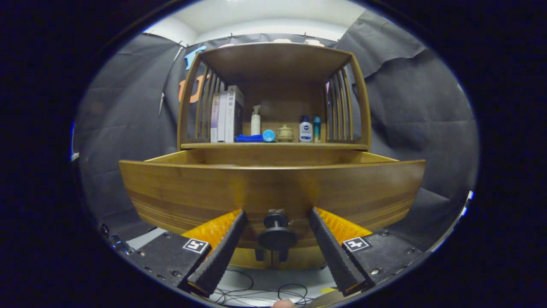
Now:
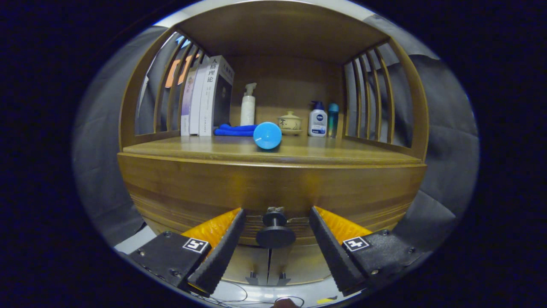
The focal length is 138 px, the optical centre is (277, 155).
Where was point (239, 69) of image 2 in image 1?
[246, 93]
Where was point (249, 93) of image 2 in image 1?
[256, 112]
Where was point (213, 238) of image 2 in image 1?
on the gripper
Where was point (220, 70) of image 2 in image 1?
[236, 96]
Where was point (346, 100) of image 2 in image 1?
[326, 112]
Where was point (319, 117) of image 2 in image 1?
[305, 127]
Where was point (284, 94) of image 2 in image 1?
[280, 112]
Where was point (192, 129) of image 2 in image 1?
[219, 138]
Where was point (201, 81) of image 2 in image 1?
[224, 105]
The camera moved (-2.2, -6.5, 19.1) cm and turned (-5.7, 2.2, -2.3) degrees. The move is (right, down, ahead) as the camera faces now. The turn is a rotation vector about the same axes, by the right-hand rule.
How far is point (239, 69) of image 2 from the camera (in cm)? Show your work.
Same point in image 1: (246, 93)
Lens distortion: too large to triangulate
Depth ~ 41.3 cm
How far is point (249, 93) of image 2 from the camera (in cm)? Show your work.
Same point in image 1: (256, 112)
Lens distortion: too large to triangulate
Depth ~ 41.7 cm
